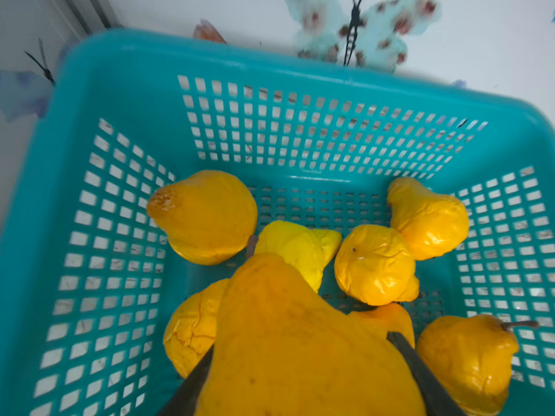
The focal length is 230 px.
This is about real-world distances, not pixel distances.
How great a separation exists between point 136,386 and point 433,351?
229mm

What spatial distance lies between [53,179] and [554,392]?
34.3 cm

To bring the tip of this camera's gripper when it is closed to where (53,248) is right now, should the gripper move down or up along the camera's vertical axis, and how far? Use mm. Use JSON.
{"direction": "up", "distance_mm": 34}

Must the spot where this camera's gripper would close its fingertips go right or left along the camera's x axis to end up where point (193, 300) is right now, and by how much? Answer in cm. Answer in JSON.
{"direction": "left", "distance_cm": 6.4}

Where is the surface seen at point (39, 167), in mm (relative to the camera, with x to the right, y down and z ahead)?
(-110, -18, 123)

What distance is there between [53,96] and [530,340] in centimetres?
35.7

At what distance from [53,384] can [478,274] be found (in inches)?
12.65

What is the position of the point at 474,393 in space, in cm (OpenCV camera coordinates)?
(14.5, 12.8, 15.4)

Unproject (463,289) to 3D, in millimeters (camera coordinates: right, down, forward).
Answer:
(193, 79, 221)

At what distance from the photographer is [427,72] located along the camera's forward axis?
0.253 metres

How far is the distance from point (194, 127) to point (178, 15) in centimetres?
14.6

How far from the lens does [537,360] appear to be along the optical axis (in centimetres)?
16.2

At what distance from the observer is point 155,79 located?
160 mm

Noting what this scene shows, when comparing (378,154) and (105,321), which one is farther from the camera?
(378,154)

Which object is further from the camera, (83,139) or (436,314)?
(436,314)

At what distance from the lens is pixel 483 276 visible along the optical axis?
0.678 ft

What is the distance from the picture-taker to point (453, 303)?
0.225 m

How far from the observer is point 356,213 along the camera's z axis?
9.55 inches

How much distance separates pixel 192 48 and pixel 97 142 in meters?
0.076

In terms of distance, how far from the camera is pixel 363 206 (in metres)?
0.247

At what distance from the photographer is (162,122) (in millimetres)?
187

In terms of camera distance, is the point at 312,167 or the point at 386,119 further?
the point at 312,167

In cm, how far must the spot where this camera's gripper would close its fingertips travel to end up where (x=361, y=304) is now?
13.9

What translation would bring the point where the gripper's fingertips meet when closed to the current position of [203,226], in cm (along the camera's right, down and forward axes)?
(-5.9, -4.0, 6.9)

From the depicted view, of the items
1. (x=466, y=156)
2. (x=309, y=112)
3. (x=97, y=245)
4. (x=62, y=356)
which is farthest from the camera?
(x=466, y=156)

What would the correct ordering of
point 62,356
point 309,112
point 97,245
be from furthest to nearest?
point 309,112 → point 97,245 → point 62,356

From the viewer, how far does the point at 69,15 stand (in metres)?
0.258
